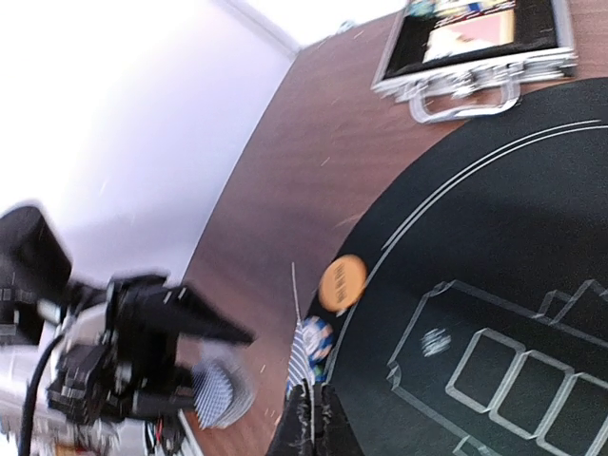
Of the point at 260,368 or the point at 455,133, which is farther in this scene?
the point at 260,368

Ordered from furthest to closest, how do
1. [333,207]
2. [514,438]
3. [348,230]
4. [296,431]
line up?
[333,207] → [348,230] → [514,438] → [296,431]

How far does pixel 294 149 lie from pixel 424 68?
232 millimetres

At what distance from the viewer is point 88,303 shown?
0.670ft

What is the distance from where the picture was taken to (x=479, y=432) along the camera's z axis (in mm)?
149

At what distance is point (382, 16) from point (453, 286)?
45.6cm

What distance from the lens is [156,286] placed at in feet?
0.68

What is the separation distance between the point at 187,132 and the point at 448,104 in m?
0.50

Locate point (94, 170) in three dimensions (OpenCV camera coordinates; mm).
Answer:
(-396, -108, 516)

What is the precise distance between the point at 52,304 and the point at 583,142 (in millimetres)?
424

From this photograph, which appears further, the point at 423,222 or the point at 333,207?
the point at 333,207

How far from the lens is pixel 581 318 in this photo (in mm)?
133

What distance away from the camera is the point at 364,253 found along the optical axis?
0.928ft

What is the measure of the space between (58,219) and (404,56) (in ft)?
2.07

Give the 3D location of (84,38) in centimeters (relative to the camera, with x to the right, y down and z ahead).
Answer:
(-41.8, -35.7, 43.8)

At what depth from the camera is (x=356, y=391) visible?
0.23m

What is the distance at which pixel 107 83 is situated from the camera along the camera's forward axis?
1.607 feet

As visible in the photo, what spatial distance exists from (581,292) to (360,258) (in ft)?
0.61

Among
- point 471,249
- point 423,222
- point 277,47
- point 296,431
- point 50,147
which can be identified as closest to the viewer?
point 296,431

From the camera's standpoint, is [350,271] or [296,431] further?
[350,271]

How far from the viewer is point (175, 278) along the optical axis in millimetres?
612

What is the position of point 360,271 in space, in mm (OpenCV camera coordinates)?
(48, 37, 273)

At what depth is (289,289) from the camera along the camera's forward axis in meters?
0.34
